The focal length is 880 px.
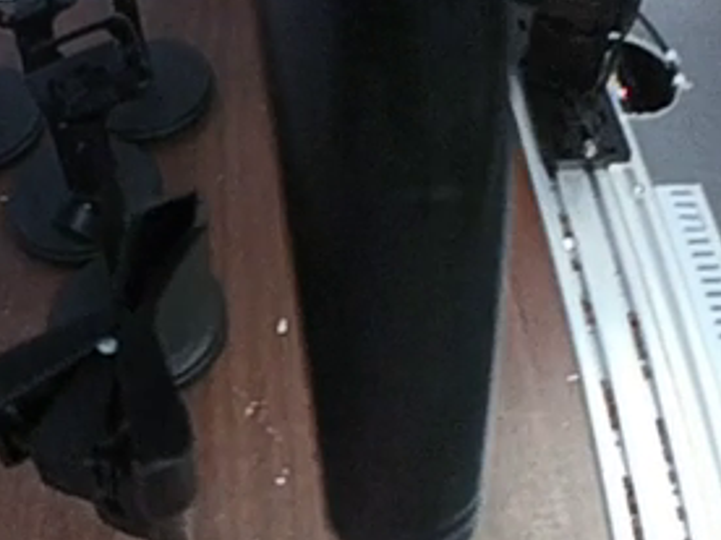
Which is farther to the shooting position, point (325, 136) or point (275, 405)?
point (275, 405)

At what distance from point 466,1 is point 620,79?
2.102ft

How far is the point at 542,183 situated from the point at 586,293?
9.6 cm

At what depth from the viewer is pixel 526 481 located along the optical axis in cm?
49.7

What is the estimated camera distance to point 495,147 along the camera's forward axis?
0.114 metres

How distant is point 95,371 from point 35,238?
0.426 metres

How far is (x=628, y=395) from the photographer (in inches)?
20.87

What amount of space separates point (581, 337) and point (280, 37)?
1.568ft

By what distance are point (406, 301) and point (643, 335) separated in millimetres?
470

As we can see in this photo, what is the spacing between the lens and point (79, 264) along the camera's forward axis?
568mm

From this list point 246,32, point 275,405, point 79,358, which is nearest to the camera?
point 79,358

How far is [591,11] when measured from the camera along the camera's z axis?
587 mm

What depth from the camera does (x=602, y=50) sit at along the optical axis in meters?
0.637

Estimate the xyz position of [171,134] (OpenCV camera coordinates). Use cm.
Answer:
(-14.1, -10.1, 64.0)

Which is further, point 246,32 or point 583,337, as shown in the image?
point 246,32

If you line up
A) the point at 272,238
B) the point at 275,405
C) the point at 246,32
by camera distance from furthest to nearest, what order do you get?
1. the point at 246,32
2. the point at 272,238
3. the point at 275,405

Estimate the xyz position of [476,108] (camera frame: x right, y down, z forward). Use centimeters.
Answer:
(1.5, -2.0, 10.8)

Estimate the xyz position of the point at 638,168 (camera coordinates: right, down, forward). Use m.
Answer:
(0.209, -0.074, 0.635)

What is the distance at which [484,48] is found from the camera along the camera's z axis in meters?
0.104

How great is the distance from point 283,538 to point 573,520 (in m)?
0.165

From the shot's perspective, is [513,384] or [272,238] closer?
[513,384]

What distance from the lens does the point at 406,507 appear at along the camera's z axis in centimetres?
14.6

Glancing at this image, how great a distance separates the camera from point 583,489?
0.494 meters
